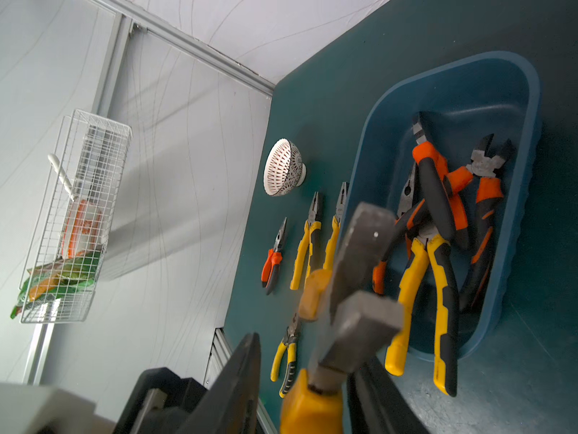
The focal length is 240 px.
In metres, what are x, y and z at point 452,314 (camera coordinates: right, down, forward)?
(0.125, 0.069, 0.183)

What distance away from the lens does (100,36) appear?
21.58 inches

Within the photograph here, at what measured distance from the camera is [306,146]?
526 mm

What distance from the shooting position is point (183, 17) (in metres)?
0.580

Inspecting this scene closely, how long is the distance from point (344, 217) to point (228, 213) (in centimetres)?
51.5

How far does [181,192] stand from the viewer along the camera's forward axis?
67.9 cm

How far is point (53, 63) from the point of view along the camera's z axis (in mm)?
517

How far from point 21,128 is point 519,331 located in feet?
2.730

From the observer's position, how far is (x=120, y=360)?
653mm

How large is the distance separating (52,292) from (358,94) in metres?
0.652

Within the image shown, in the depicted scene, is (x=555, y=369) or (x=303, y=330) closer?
(x=555, y=369)

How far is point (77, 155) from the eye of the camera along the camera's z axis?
1.751 feet

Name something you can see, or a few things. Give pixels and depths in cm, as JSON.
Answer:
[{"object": "boxed pliers", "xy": [441, 300], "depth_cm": 19.2}, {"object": "storage box", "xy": [486, 83], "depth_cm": 22.0}]

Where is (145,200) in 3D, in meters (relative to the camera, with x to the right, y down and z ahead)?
(-0.372, -0.042, 0.642)

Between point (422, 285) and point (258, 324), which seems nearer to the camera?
point (422, 285)

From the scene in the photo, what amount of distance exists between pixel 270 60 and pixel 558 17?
585 mm

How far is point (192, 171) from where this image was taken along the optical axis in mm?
687

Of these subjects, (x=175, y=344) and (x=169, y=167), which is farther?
(x=175, y=344)
